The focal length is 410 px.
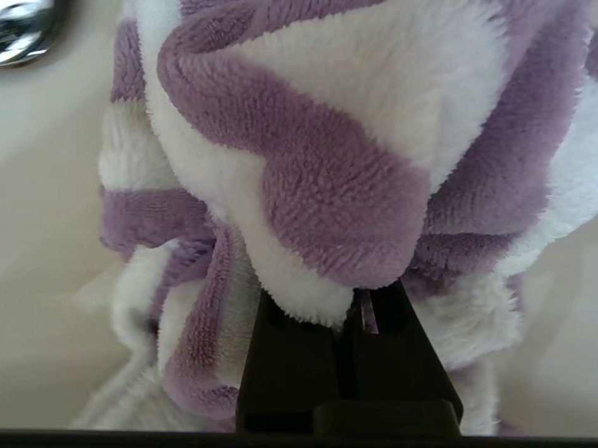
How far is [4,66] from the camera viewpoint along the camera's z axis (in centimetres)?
14.7

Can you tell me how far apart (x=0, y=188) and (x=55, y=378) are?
9.1 centimetres

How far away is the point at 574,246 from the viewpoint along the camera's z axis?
0.546 ft

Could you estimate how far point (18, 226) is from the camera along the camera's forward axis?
16.8cm

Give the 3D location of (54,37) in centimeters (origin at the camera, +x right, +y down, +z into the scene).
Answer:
(-9.0, -6.9, 14.5)

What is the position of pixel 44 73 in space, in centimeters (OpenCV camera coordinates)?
(-9.6, -5.7, 14.9)

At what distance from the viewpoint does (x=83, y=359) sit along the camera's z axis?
182 mm

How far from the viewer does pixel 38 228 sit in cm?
16.9

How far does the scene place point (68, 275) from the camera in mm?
176

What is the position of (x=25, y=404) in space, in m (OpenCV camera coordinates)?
(-0.131, 0.087, 0.187)

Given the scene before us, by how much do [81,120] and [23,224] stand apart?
5.3 cm

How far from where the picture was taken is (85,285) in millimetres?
177

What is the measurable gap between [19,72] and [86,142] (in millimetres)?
33

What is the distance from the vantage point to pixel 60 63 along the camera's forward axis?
149mm

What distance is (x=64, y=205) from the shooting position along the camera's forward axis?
0.548 feet
